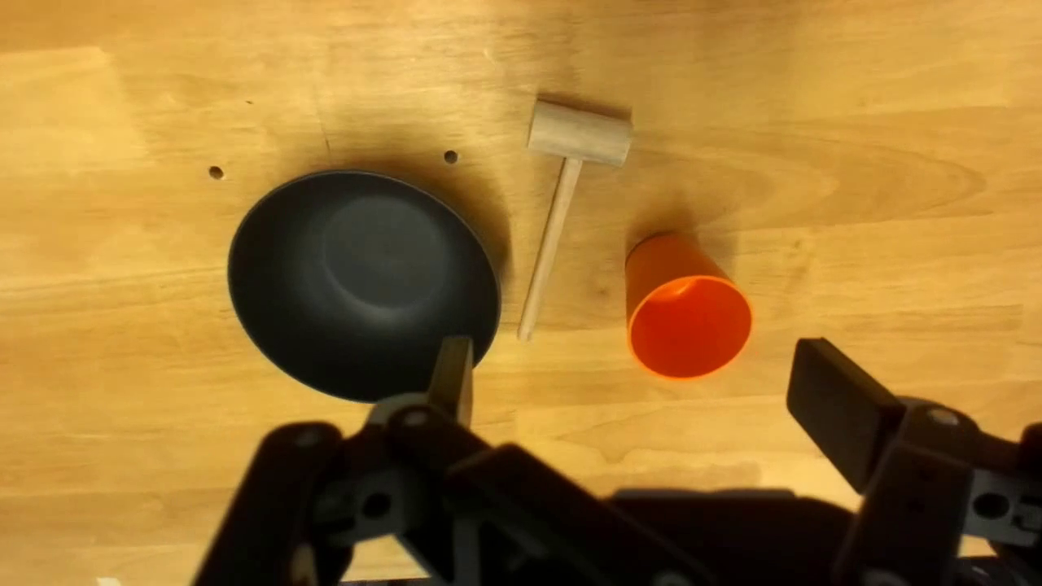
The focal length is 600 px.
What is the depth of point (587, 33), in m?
0.37
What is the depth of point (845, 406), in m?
0.13
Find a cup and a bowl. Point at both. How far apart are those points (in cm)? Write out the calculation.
Cup: at (690, 326), depth: about 42.6 cm
Bowl: at (383, 251), depth: about 44.0 cm
Offset across the image: about 22.9 cm
Depth offset = 44.0 - 42.6 = 1.4 cm
Total distance = sqrt(offset across the image^2 + depth offset^2) = sqrt(22.9^2 + 1.4^2) = 22.9 cm
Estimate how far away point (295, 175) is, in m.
0.42
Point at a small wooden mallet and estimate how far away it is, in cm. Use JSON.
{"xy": [580, 134], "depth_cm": 37.4}
